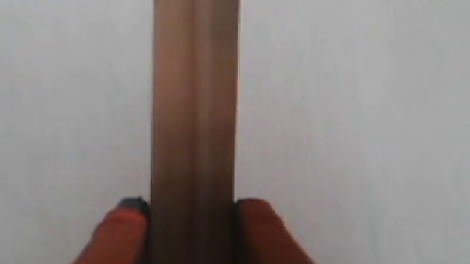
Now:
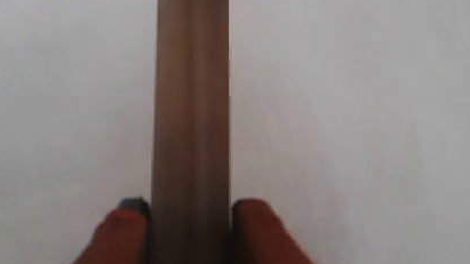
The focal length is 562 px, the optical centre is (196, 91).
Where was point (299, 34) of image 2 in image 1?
[359, 46]
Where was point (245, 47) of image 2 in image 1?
[302, 51]
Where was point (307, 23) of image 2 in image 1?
[369, 35]
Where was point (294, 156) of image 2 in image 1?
[337, 174]
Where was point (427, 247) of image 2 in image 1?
out of view
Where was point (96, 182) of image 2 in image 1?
[128, 172]
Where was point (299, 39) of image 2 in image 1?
[358, 51]
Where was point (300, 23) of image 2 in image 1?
[362, 34]
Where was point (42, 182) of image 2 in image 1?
[73, 164]
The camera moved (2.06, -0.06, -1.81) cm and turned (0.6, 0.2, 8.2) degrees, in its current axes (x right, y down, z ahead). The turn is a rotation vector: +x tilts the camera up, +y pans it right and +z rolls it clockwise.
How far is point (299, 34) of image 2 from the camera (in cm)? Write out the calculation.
In image 1: (359, 46)
Lens distortion: small
Without the rotation = (359, 46) rotated by (-0.6, -0.2, -8.2) degrees = (349, 29)
Shift in x = 349 - 299 = 50 px
Pixels from centre = 349 - 196 = 153 px
Depth = (focal length × move right - pixels from centre × move ahead) / shift = (562 × 2.06 - 153 × (-1.81)) / 50 = (1157.72 - (-276.93)) / 50 = 1434.65 / 50 = 28.7 cm
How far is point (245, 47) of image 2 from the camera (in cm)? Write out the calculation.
In image 1: (302, 51)
Lens distortion: small
Without the rotation = (302, 51) rotated by (-0.6, -0.2, -8.2) degrees = (294, 42)
Shift in x = 294 - 245 = 49 px
Pixels from centre = 294 - 196 = 98 px
Depth = (focal length × move right - pixels from centre × move ahead) / shift = (562 × 2.06 - 98 × (-1.81)) / 49 = (1157.72 - (-177.38)) / 49 = 1335.1 / 49 = 27.2 cm
